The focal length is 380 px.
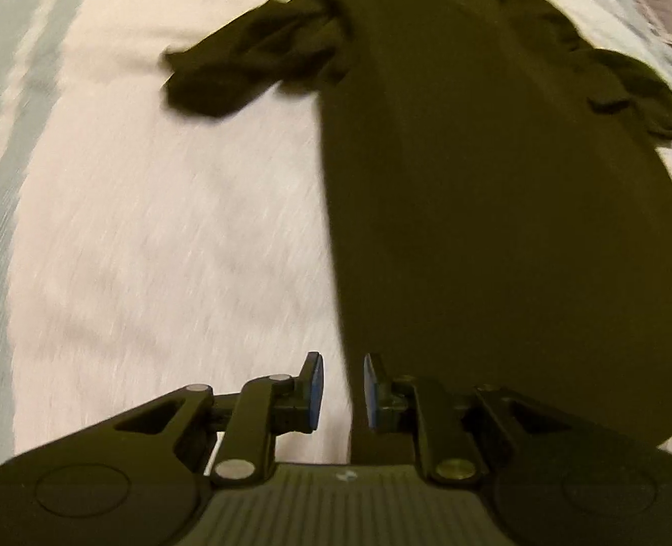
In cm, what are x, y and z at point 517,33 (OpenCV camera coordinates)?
(23.4, -31.9, 38.2)

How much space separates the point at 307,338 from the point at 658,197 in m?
0.43

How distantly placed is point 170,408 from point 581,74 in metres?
0.55

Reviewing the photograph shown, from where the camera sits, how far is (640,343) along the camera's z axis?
0.848ft

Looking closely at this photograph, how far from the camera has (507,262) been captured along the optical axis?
271 millimetres

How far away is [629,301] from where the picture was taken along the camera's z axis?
0.889ft

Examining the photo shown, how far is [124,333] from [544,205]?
13.84 inches

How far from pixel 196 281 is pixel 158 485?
0.21 meters

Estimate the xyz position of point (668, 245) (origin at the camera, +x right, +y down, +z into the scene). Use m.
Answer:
(0.369, -0.034, 0.298)

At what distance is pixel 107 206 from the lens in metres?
0.26

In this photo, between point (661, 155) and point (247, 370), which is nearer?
point (247, 370)

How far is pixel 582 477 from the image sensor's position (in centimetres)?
5.0

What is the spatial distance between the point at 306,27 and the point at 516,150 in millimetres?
251

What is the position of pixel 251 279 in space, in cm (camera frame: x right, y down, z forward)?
(-5.8, 0.4, 25.6)

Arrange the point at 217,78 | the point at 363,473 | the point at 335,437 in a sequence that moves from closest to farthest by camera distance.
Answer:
the point at 363,473 < the point at 335,437 < the point at 217,78

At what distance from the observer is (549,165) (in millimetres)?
308

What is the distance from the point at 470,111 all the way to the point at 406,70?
7.4 centimetres

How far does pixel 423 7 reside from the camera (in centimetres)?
37.1

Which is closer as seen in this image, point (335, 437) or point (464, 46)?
point (335, 437)

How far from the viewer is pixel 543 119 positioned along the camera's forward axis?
1.076 feet

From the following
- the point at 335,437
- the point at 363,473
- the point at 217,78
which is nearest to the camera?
the point at 363,473

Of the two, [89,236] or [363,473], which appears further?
[89,236]

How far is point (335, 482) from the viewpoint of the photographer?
0.06 meters
